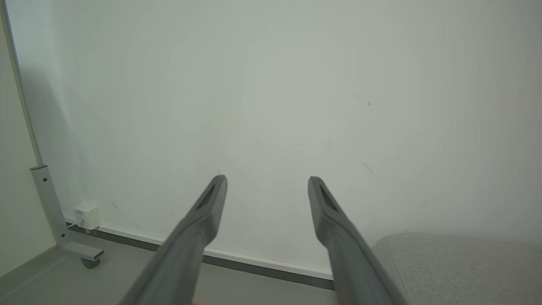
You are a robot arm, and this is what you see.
Does the small white box fit in 20 cm of space side to side? (yes/no)
Answer:
Yes
